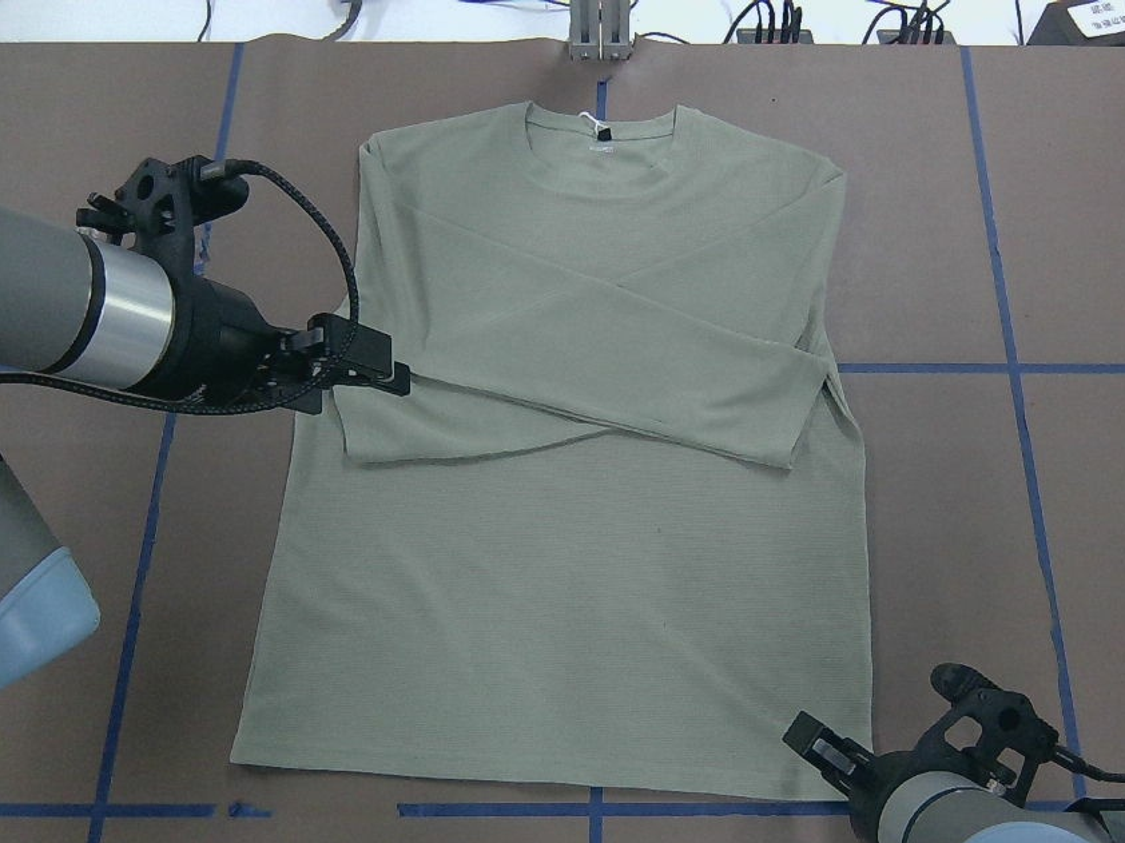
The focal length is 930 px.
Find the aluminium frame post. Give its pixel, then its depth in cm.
(599, 30), 98.9 cm
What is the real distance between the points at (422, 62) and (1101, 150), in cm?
73.9
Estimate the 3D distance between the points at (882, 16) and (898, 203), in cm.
37.2
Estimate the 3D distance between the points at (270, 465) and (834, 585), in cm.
52.2
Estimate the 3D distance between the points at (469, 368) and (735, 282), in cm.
27.6
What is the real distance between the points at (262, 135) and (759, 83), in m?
0.54
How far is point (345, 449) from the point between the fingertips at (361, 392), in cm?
21.2
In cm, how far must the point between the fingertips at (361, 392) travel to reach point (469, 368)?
23.4
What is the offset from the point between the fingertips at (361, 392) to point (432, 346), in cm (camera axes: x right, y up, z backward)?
0.3, 6.5, -23.0
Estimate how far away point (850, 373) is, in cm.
89.7
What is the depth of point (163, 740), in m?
0.77
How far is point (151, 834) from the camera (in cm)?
74.6
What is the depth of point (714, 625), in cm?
80.9
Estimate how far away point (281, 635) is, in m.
0.80
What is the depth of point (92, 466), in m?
0.86
